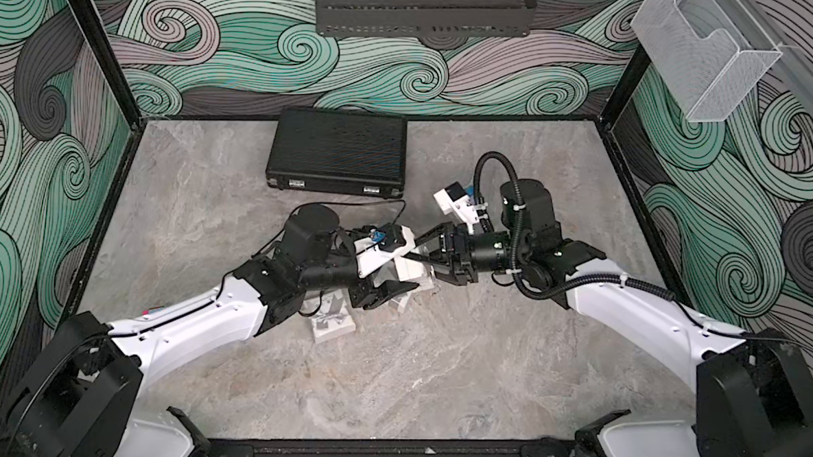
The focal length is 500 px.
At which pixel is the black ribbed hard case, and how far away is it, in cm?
(344, 150), 116.7 cm
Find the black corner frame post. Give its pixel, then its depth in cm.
(130, 113), 123.7 cm
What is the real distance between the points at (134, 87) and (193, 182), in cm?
29.8
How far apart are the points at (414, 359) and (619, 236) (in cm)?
51.0
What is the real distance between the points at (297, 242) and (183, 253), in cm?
46.9
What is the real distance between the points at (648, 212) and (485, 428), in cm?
64.3
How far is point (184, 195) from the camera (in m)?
1.092
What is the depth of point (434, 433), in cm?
78.8
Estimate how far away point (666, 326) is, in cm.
49.2
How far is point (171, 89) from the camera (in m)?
1.223
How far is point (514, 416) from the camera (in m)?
0.805
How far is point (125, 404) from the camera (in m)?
0.431
